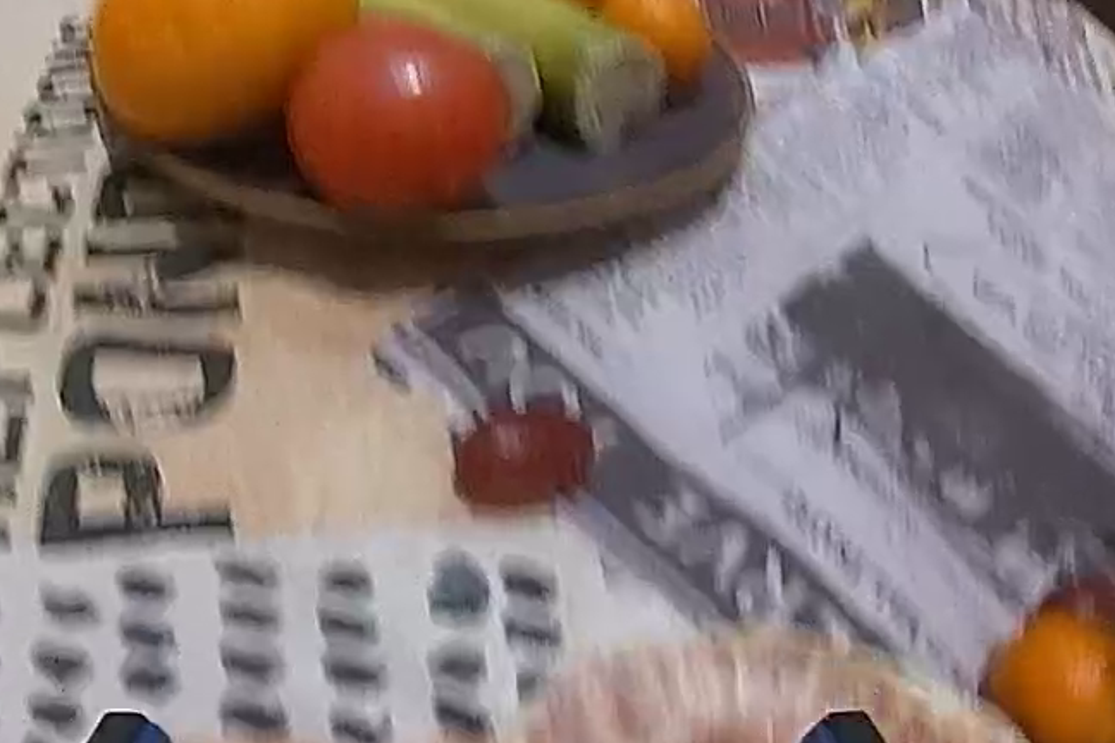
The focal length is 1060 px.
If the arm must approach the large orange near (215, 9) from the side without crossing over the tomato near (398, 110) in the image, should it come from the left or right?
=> Left.
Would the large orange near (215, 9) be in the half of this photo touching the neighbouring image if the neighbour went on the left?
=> Yes.
